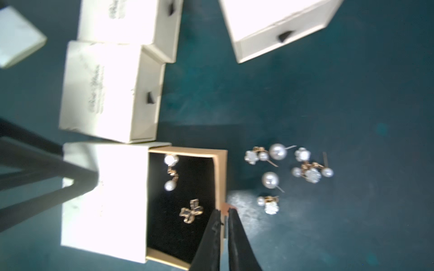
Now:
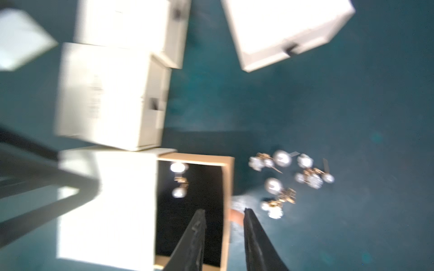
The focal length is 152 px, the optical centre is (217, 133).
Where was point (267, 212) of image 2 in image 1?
[263, 207]
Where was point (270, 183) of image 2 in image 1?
[268, 177]
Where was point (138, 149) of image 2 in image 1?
[133, 142]
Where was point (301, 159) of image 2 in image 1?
[299, 153]
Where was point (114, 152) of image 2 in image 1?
[110, 145]
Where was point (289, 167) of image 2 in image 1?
[285, 161]
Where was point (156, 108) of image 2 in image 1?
[152, 102]
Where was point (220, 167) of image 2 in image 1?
[211, 159]
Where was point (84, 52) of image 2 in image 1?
[85, 49]
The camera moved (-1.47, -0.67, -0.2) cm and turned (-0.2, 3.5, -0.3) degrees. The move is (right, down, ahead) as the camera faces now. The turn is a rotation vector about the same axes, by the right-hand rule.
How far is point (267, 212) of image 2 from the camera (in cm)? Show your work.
Match in image 1: (263, 207)
Lens distortion: small, but non-square pixels can throw off triangulation
Depth ≈ 15.1 cm
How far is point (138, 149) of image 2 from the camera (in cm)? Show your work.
Match in image 1: (133, 142)
Lens distortion: small
Without the rotation = (133, 142) rotated by (0.2, -3.5, 0.3) degrees = (120, 141)
Shift in x = 120 - 138 = -18 px
Pixels from centre = 120 - 217 = -97 px
Depth = (focal length * move right - pixels from centre * move ahead) / shift = (152 * (-1.47) - (-97) * (-0.2)) / (-18) = (-223.44 - 19.4) / (-18) = -242.84 / (-18) = 13.5 cm
